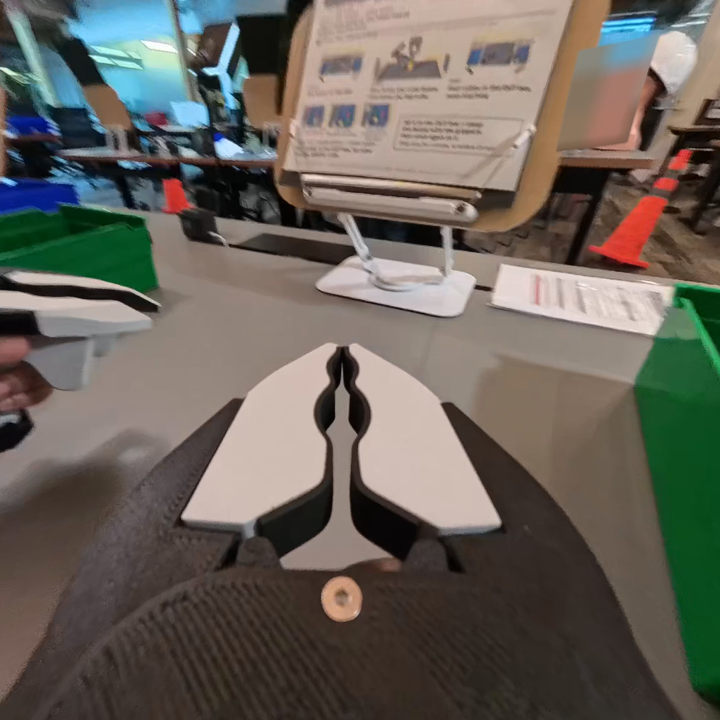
- Okay, point (76, 141) versus point (541, 416): which one's closer to the camera?
- point (541, 416)
- I'd like the distance from the camera to point (623, 189).
- around 485.6 cm
- What's the depth to point (579, 412)?
- around 32.3 cm
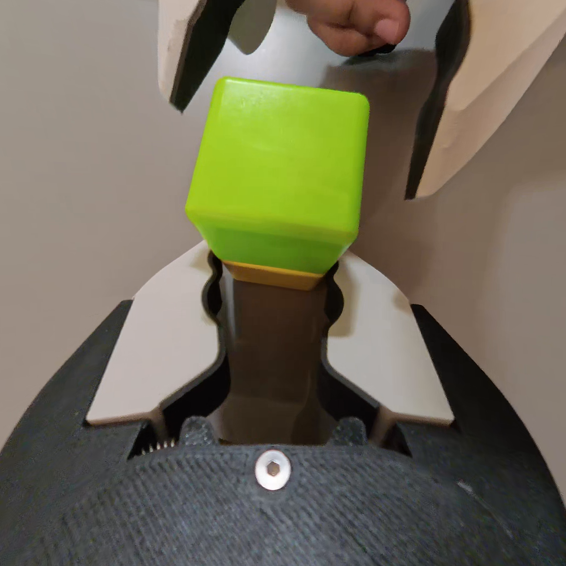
- Okay, point (249, 114) versus point (536, 387): which one's closer to the camera?
- point (249, 114)
- I'd like the distance from the camera to point (323, 256).
- around 8.4 cm
- What's the depth to point (398, 202)?
- around 16.0 cm
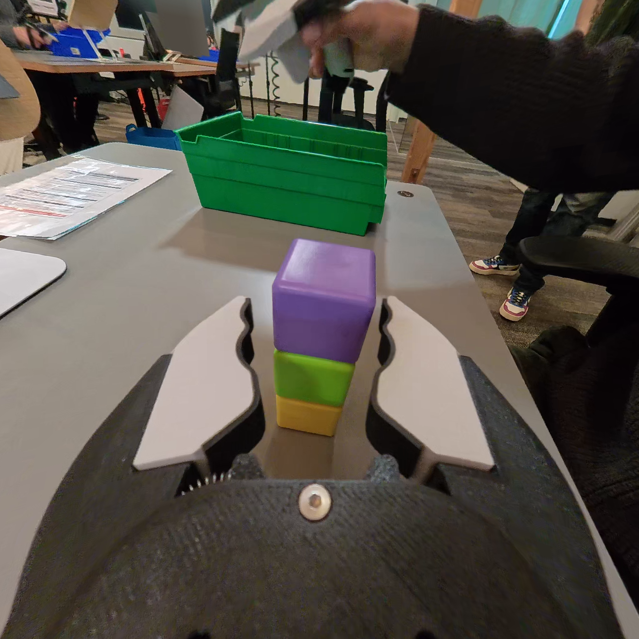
- Okay, point (187, 177) versus point (118, 312): which one's closer to the camera?
- point (118, 312)
- I'd like the distance from the camera to point (418, 227).
- around 45.3 cm
- What's the depth to point (101, 175)?
- around 48.4 cm
